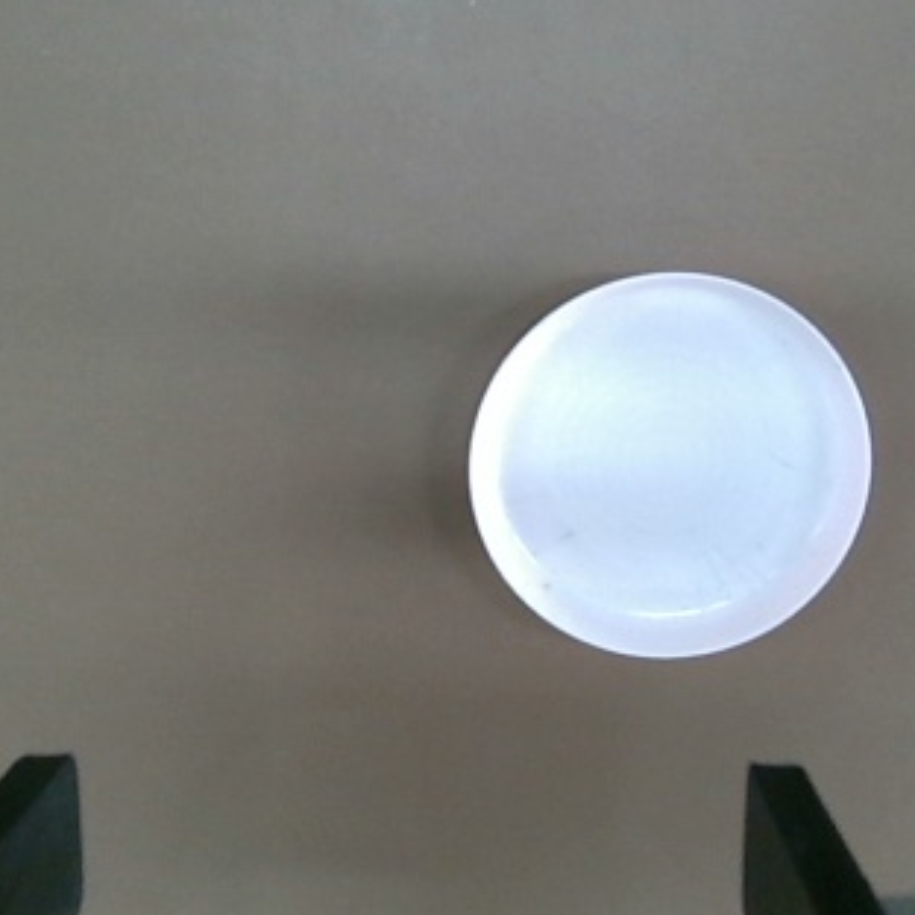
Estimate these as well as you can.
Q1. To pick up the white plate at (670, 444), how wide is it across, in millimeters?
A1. 186 millimeters

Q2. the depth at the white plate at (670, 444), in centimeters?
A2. 53.9 centimeters

